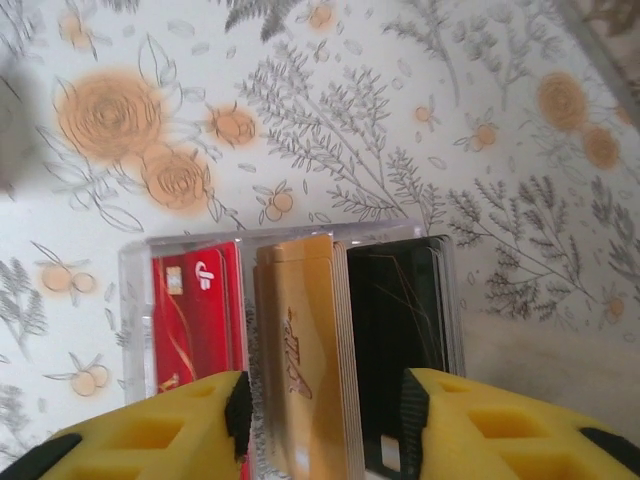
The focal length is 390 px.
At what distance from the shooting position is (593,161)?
0.255 m

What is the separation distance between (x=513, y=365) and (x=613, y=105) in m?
0.207

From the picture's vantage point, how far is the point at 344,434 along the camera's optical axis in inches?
5.11

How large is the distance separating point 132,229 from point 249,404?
0.392 ft

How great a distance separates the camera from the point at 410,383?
89 millimetres

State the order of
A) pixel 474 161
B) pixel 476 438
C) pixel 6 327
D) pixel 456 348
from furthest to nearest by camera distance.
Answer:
pixel 474 161, pixel 6 327, pixel 456 348, pixel 476 438

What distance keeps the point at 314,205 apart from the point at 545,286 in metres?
0.151

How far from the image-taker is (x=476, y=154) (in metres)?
0.232

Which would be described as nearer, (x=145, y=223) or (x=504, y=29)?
(x=145, y=223)

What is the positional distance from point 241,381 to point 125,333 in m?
0.115

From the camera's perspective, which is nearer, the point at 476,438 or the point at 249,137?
the point at 476,438

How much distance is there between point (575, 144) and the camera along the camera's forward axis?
25.2 centimetres

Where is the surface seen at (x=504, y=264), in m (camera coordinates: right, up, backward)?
(0.107, -0.015, -0.230)

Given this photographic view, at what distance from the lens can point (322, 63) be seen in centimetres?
21.2

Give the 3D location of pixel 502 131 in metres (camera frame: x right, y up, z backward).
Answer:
(0.110, 0.066, -0.238)

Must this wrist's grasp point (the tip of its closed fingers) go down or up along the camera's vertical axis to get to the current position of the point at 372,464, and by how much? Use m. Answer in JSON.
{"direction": "down", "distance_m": 0.052}

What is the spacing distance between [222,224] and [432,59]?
0.514 feet

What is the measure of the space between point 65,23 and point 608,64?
0.330 metres

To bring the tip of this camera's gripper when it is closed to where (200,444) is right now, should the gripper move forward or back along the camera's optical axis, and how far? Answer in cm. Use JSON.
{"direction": "back", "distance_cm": 3.2}

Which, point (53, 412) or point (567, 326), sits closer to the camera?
point (53, 412)

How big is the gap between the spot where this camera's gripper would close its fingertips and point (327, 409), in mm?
48

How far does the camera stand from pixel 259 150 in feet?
0.653

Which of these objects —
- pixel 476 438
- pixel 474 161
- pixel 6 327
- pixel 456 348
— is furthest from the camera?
pixel 474 161

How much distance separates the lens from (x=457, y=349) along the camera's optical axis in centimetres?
12.9

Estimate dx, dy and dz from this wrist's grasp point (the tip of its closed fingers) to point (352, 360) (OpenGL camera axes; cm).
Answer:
(0.9, -0.5, -3.9)

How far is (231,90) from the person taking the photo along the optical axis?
19.8cm

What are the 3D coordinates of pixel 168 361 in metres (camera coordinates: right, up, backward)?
(-0.063, -0.050, -0.158)
